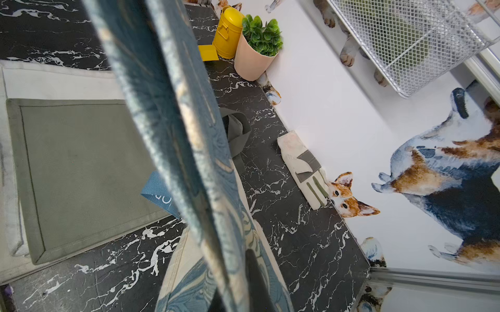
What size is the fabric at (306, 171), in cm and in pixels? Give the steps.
Physical span ≈ 25.3 cm
Endpoints: (284, 135), (326, 203)
Span in the image = √((326 - 284)² + (203 - 135)²) = 80 px
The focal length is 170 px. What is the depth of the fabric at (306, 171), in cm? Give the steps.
Distance from the camera = focal length · physical span / span in the image = 170 · 25.3 / 80 = 53.8 cm
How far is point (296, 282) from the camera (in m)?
0.44
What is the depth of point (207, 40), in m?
0.65
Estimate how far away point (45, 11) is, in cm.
43.8
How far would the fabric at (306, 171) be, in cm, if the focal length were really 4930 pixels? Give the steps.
Distance from the camera = focal length · physical span / span in the image = 4930 · 25.3 / 80 = 1559.1 cm
